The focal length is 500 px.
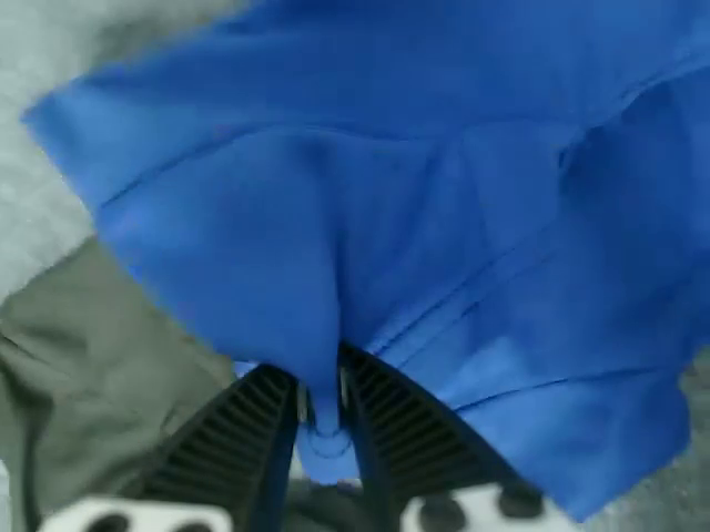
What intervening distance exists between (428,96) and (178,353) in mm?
133

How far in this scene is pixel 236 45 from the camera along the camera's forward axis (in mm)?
142

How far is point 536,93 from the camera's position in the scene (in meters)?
0.16

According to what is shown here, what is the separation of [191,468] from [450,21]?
0.441 feet

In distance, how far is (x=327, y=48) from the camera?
0.14 m

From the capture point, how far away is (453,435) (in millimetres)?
92

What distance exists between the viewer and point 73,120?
144 millimetres

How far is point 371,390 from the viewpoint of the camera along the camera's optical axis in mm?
111

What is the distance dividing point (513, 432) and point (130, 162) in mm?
155

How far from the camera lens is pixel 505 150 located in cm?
15.9

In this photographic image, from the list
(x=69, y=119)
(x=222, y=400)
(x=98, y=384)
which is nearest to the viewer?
(x=222, y=400)

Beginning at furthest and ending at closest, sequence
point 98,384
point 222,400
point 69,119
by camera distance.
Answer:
point 98,384 > point 69,119 > point 222,400

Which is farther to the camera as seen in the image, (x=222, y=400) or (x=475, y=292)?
(x=475, y=292)

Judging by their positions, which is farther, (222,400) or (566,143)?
(566,143)

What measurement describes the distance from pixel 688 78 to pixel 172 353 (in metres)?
0.20

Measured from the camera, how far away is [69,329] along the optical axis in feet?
0.62

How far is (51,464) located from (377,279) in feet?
0.53

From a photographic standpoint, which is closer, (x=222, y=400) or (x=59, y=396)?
(x=222, y=400)

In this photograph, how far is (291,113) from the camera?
146 mm

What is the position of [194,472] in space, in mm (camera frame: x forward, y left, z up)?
(85, 25, -35)

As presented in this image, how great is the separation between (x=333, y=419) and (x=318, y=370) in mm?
13

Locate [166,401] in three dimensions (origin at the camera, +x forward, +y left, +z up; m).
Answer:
(0.204, 0.072, -0.056)

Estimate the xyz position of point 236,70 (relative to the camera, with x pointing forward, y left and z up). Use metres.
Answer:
(0.143, 0.031, 0.054)
